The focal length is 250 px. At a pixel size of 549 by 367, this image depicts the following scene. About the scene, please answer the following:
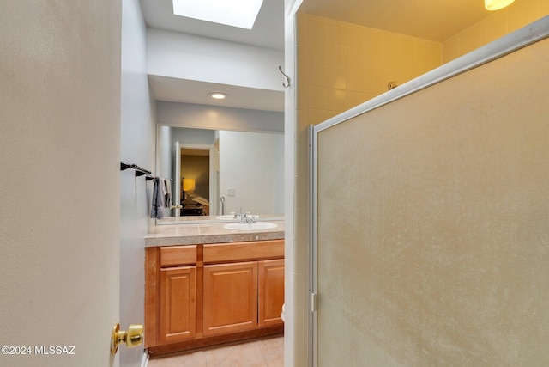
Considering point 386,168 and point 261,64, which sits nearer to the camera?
point 386,168

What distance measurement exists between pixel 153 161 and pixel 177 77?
774mm

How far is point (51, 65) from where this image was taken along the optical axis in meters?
0.34

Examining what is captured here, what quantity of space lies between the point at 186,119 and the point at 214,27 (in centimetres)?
91

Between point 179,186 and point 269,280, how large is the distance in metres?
1.27

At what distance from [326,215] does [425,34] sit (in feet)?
3.82

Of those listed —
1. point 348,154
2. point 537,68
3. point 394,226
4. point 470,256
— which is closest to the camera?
point 537,68

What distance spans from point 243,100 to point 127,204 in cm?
149

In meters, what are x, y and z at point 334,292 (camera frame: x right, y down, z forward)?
(0.25, 0.45, 1.02)

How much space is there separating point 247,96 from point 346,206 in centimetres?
161

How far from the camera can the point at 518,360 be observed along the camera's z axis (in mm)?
480

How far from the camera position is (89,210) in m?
0.47

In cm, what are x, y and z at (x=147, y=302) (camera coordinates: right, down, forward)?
(-91, 84, 176)

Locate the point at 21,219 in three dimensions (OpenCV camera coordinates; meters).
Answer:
(-0.29, 0.04, 0.28)

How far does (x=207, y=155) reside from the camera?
2.54m

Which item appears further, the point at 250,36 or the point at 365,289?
the point at 250,36

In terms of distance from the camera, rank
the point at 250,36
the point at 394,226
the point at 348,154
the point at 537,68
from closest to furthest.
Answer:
the point at 537,68
the point at 394,226
the point at 348,154
the point at 250,36

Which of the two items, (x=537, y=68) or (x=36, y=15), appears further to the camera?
(x=537, y=68)

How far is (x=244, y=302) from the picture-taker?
195 cm

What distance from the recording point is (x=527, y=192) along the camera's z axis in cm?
47

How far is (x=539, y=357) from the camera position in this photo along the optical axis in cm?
45

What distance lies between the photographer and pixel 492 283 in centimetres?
52

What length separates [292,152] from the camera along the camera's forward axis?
4.05 feet
